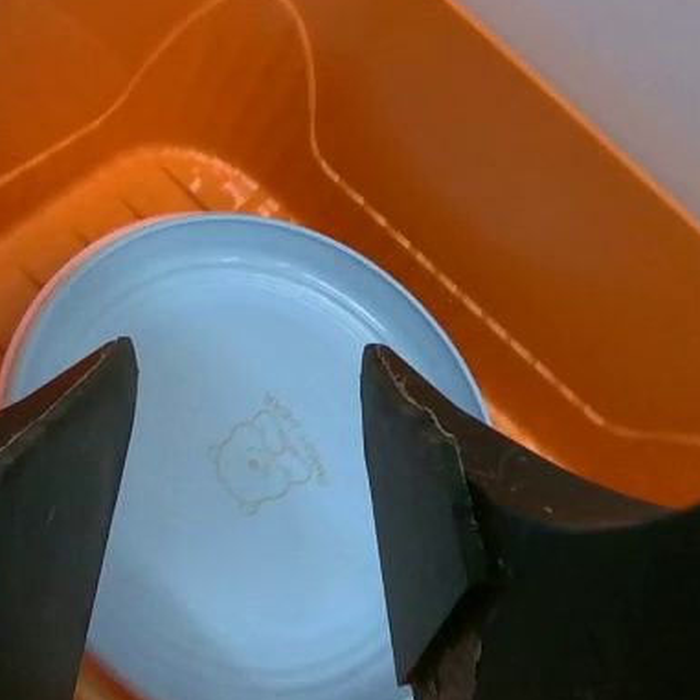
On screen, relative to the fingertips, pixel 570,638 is lower.
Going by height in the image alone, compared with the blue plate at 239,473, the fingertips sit higher.
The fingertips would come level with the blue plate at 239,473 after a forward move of 34 millimeters.
